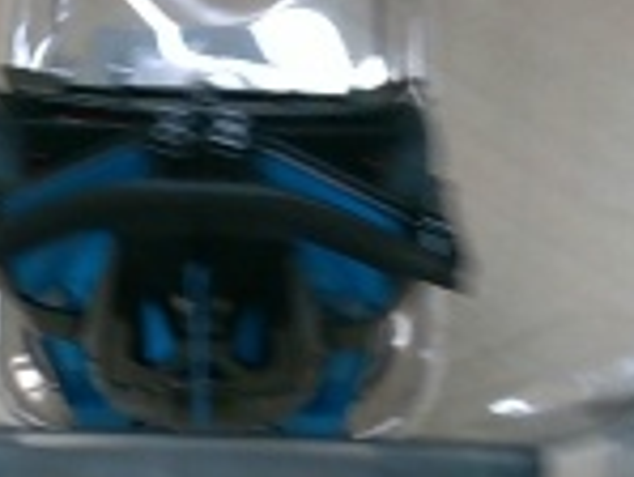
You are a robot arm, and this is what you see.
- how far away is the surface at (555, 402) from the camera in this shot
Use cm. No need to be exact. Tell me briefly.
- The z-distance from the camera to the surface at (555, 402) is 26 cm.
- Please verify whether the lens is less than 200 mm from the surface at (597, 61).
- No
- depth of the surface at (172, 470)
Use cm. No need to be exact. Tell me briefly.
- The estimated depth of the surface at (172, 470) from the camera is 13 cm.
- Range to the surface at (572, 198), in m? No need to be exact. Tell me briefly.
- The estimated depth of the surface at (572, 198) from the camera is 0.28 m.
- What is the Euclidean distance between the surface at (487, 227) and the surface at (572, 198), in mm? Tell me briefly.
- From the surface at (487, 227) to the surface at (572, 198) it is 27 mm.
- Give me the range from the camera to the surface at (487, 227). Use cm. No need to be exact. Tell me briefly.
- The distance between the lens and the surface at (487, 227) is 28 cm.
